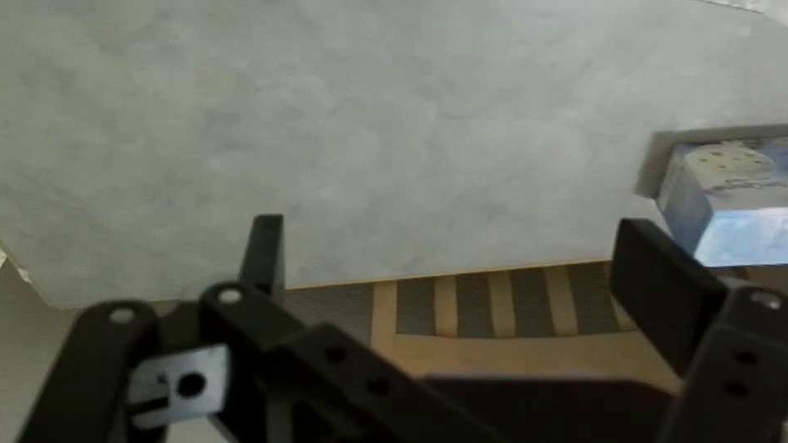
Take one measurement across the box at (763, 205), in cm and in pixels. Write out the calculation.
True size ~ 10.0 cm
Endpoints: (761, 139), (766, 263)
Size in pixels = sqrt((766 - 761)**2 + (263 - 139)**2) = 124 px
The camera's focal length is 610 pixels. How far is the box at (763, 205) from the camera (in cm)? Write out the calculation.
Distance = focal length * true size / size in pixels = 610 * 10.0 / 124 = 49.2 cm
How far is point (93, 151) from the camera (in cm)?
55.6
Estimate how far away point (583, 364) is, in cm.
61.5
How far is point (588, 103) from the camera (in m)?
0.489
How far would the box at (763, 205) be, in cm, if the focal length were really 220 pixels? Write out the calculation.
Distance = focal length * true size / size in pixels = 220 * 10.0 / 124 = 17.7 cm
